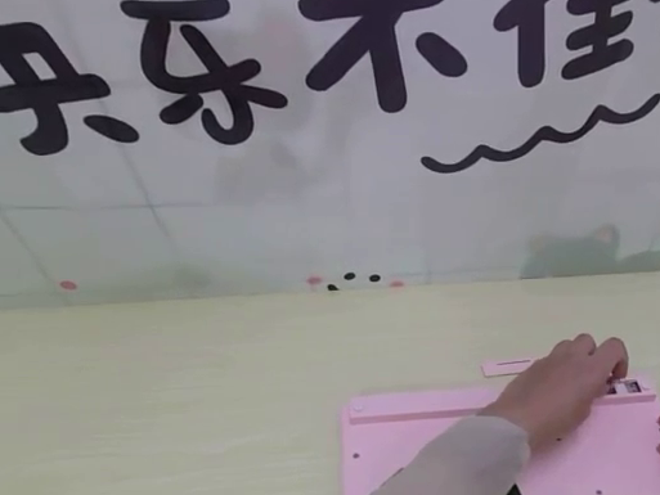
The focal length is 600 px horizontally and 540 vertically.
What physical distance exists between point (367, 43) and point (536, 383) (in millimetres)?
283

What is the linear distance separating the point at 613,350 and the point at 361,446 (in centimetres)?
21.7

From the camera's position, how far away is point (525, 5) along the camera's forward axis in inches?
15.84

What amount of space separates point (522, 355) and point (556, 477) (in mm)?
143

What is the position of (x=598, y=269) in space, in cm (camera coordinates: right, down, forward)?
(28.5, 2.3, 60.2)

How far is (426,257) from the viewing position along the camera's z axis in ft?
1.979

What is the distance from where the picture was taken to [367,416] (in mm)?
480

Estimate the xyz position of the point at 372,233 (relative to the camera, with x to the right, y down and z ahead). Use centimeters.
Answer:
(4.1, -1.3, 57.1)

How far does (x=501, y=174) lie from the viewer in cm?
51.5

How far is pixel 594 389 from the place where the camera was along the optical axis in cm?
40.6

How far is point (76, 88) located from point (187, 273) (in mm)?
204

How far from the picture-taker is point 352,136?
48.5 centimetres

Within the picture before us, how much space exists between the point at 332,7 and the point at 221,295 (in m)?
0.334

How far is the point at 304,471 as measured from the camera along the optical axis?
45.7 centimetres

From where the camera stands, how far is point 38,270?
0.613 metres

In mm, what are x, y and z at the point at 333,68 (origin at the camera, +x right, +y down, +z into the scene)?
(6, -134, 442)

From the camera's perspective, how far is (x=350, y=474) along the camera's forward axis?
1.462 feet

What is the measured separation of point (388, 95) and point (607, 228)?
26.8cm
